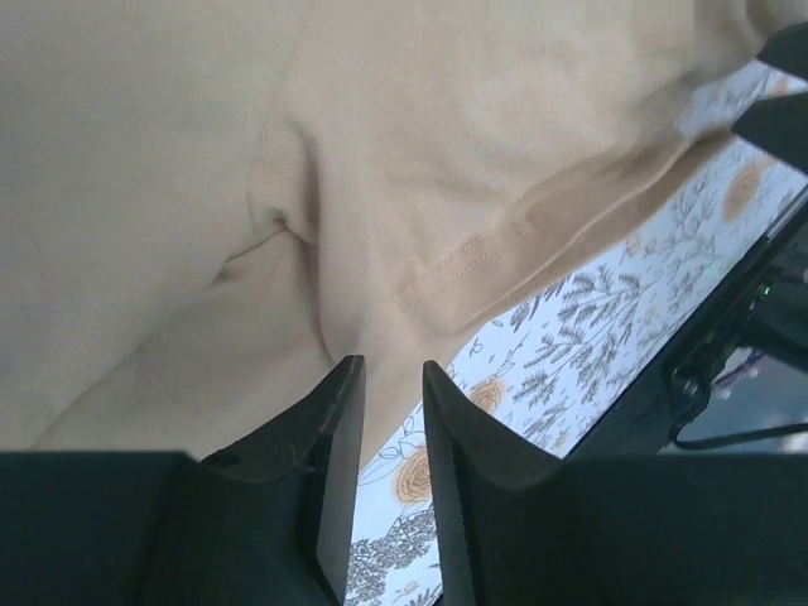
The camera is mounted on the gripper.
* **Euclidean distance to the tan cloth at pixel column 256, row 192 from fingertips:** 6.3 cm
